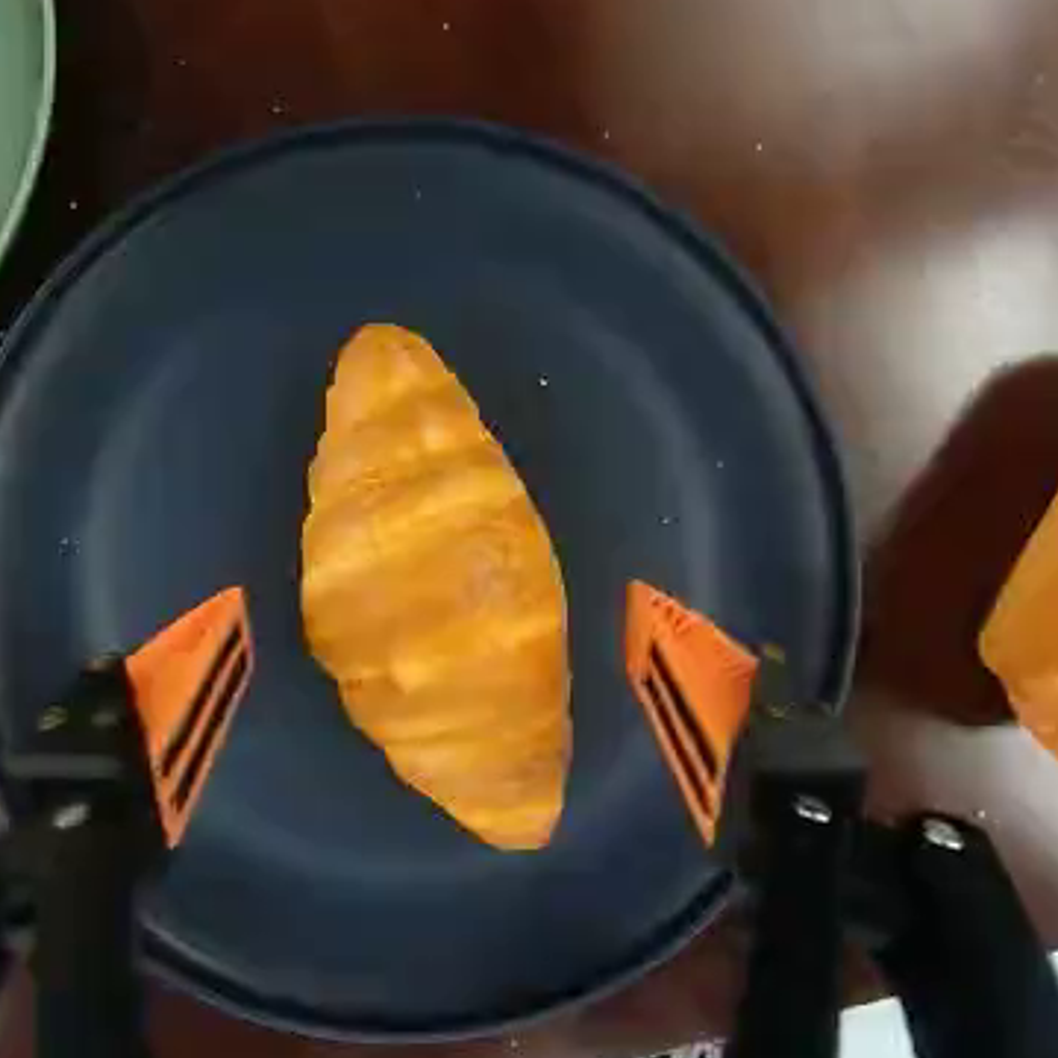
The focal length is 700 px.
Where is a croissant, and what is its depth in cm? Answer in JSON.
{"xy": [430, 568], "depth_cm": 16.6}
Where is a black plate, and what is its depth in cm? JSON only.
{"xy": [145, 424], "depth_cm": 20.9}
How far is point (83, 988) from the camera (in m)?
0.09
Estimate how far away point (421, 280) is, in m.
0.21
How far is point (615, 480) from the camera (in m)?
0.21
